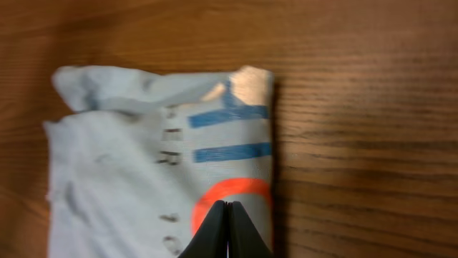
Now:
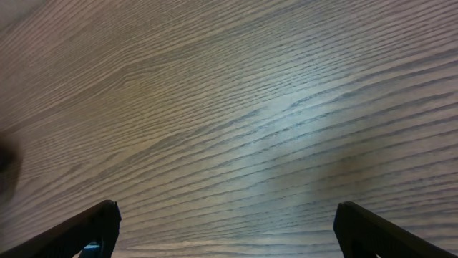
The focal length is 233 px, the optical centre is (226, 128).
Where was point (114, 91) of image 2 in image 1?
[184, 18]
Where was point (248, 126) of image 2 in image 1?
[425, 165]
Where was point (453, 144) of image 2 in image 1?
out of view
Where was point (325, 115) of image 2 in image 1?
out of view
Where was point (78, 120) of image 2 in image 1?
[118, 46]
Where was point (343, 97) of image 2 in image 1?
out of view
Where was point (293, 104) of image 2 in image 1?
out of view
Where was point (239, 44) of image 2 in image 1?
out of view
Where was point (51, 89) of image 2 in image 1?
out of view
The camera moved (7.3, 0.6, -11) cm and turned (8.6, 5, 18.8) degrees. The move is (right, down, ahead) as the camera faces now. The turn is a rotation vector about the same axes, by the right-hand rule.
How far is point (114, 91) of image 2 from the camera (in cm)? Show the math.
Same point in image 1: (184, 18)
Lens distortion: small
With the camera's turn undone = (184, 18) rotated by (-8.6, -5, -18.8) degrees = (139, 77)
Shift in x = 139 - 114 = 25 px
Pixels from centre = 139 - 226 = -87 px
Depth = (focal length · move right - pixels from centre · move ahead) / shift = (233 · 7.3 - (-87) · (-11)) / 25 = (1700.9 - 957) / 25 = 743.9 / 25 = 29.8 cm
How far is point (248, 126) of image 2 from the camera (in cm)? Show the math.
Same point in image 1: (425, 165)
Lens distortion: small
With the camera's turn undone = (425, 165) rotated by (-8.6, -5, -18.8) degrees = (401, 137)
Shift in x = 401 - 248 = 153 px
Pixels from centre = 401 - 226 = 175 px
Depth = (focal length · move right - pixels from centre · move ahead) / shift = (233 · 7.3 - 175 · (-11)) / 153 = (1700.9 - (-1925)) / 153 = 3625.9 / 153 = 23.7 cm
